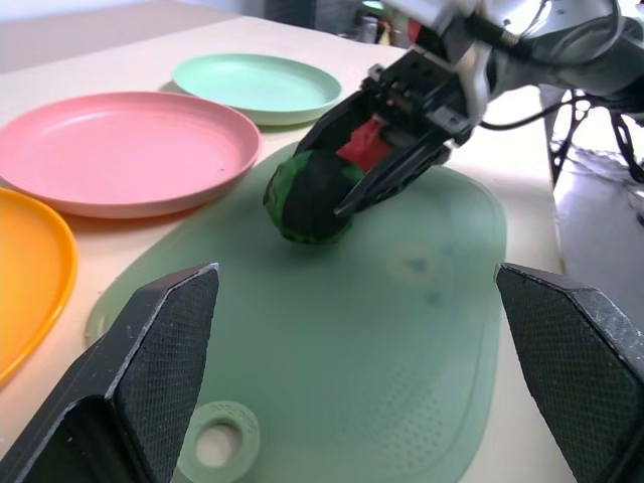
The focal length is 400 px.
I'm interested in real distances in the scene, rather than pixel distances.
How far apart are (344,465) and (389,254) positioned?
0.141 m

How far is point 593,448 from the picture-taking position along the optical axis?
67 mm

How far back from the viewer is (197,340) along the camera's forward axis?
0.280 ft

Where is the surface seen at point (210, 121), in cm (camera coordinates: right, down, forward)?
(-10.5, -11.4, 37.1)

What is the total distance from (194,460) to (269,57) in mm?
499

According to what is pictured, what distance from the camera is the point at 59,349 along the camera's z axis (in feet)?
0.602

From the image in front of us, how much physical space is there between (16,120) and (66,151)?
0.131 feet

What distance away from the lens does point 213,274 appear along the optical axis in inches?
3.78

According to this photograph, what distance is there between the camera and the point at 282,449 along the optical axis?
6.35 inches

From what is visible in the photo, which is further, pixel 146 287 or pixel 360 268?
pixel 360 268

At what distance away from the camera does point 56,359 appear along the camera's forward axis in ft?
0.588

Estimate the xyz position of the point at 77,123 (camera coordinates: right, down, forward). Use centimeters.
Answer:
(-21.0, -10.3, 33.6)

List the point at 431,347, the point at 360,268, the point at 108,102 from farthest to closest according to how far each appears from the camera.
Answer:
the point at 108,102, the point at 360,268, the point at 431,347

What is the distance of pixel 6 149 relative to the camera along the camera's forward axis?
28.0cm

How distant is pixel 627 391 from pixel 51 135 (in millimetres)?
383

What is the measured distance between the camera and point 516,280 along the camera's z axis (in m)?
0.092

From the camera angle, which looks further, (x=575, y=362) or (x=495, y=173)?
(x=495, y=173)
